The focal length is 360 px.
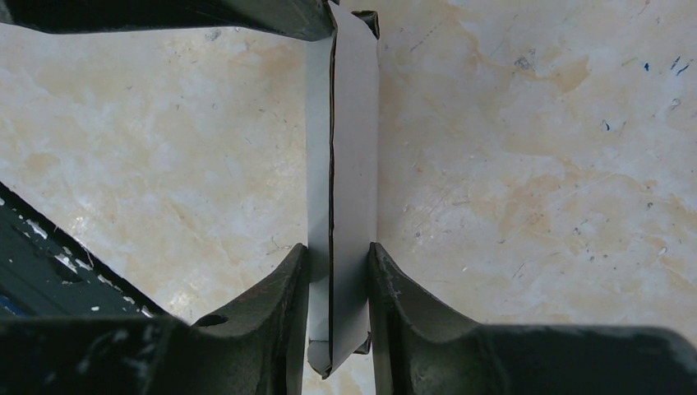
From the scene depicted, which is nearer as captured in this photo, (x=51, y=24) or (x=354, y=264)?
(x=51, y=24)

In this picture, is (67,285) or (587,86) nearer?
(587,86)

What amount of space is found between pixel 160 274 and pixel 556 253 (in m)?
0.252

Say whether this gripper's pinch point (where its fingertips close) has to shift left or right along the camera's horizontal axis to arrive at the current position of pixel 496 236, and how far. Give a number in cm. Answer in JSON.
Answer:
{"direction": "right", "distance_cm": 9.3}

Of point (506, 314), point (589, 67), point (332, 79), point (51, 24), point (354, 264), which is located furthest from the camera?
point (506, 314)

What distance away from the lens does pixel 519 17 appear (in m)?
0.185

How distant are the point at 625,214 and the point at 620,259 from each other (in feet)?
0.092

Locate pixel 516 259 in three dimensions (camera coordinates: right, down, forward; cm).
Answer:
(10.2, 3.6, 21.5)

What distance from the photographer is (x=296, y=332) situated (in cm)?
9.4

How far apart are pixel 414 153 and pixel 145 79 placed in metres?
0.163

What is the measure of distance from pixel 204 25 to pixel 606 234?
231 mm

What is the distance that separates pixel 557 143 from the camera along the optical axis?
0.198 m

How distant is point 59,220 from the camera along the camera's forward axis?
233 millimetres

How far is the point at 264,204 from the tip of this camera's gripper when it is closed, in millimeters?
87

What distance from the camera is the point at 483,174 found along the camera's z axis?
0.205 meters

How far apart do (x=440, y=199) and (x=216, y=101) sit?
0.143m

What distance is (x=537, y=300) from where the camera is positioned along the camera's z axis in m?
0.220

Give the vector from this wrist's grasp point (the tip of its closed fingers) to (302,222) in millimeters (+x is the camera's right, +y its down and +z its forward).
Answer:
(-24, -6, 71)

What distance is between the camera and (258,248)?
0.743ft

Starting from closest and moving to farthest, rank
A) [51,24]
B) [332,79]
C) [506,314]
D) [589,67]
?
[51,24] < [332,79] < [589,67] < [506,314]

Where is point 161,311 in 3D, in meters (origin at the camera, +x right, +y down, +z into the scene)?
(-0.129, 0.077, 0.243)

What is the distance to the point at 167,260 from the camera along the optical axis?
0.234m

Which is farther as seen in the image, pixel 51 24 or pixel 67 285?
pixel 67 285

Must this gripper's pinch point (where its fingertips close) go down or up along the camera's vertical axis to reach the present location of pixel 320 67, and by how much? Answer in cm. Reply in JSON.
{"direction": "up", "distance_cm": 6.3}

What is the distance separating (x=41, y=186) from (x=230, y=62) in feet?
0.500

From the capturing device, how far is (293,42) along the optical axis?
0.644ft

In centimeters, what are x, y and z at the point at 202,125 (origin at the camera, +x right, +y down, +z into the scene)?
(-8.7, -4.4, 21.1)
